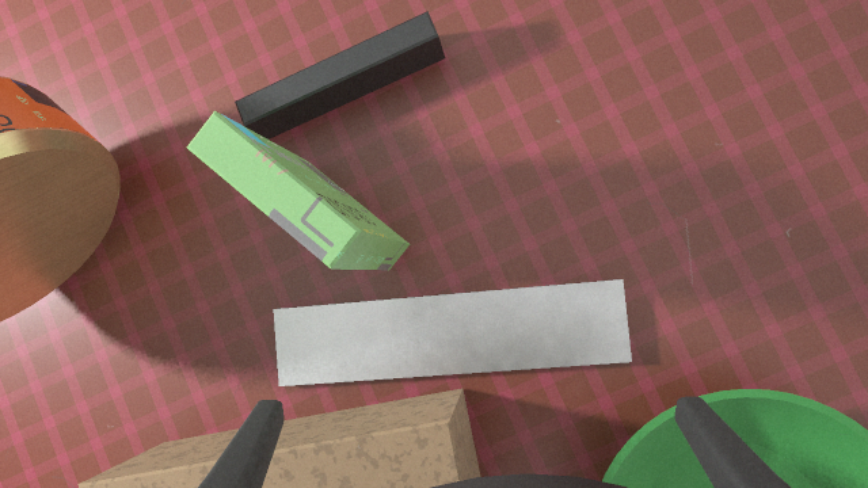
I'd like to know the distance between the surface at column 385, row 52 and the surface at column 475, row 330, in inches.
3.8 inches.
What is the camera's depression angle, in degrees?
82 deg.
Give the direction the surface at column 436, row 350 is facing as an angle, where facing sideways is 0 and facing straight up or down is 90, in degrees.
90 deg.
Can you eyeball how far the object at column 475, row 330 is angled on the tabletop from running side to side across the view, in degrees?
5 deg.
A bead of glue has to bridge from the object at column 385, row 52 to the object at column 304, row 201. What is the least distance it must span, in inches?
0.5 inches.
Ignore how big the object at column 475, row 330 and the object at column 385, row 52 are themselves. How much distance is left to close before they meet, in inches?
2.5 inches.
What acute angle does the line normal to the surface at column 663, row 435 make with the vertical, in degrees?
48 deg.
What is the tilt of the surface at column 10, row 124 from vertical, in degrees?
28 deg.
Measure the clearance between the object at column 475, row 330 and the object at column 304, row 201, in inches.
0.4 inches.
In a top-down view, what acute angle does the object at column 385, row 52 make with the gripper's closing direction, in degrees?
22 deg.
